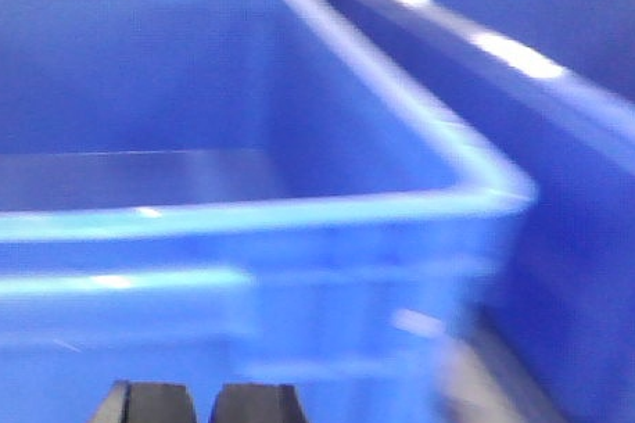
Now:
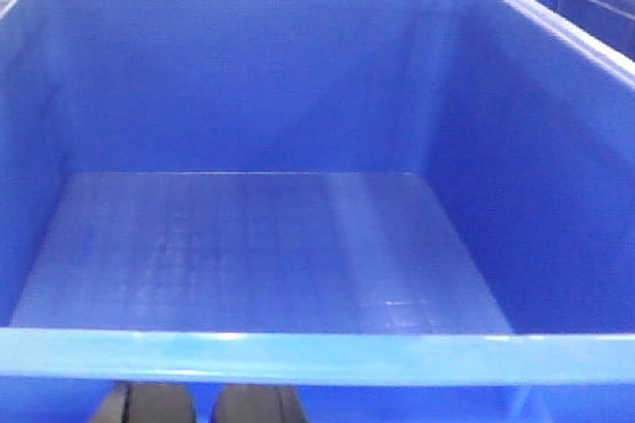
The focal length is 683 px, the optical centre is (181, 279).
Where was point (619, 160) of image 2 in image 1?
[359, 116]
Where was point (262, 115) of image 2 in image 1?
[122, 102]
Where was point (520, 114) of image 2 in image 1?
[310, 90]
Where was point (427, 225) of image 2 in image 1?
[261, 189]
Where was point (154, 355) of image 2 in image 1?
out of view
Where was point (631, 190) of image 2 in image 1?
[365, 137]
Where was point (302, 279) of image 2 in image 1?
hidden
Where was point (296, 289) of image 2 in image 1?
hidden
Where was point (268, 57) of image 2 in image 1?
[122, 51]
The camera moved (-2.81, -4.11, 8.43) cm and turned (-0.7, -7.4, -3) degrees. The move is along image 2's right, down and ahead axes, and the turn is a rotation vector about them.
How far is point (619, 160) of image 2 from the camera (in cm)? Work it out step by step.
Same point in image 1: (359, 116)
Lens distortion: small
With the camera's turn undone = (359, 116) rotated by (0.7, 7.4, 3) degrees = (467, 112)
Parallax in x = 467 − 619 = -152 px
Pixels from centre = 467 − 181 = 286 px
Depth = (focal length × move right − pixels from centre × move ahead) ÷ parallax = (683 × (-2.81) − 286 × 8.43) ÷ (-152) = (-1919.23 − 2410.98) ÷ (-152) = -4330.21 ÷ (-152) = 28.5 cm
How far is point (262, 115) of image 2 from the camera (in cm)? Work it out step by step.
Same point in image 1: (122, 102)
Lens distortion: small
With the camera's turn undone = (122, 102) rotated by (0.7, 7.4, 3) degrees = (220, 93)
Parallax in x = 220 − 262 = -42 px
Pixels from centre = 220 − 181 = 39 px
Depth = (focal length × move right − pixels from centre × move ahead) ÷ parallax = (683 × (-2.81) − 39 × 8.43) ÷ (-42) = (-1919.23 − 328.77) ÷ (-42) = -2248 ÷ (-42) = 53.5 cm
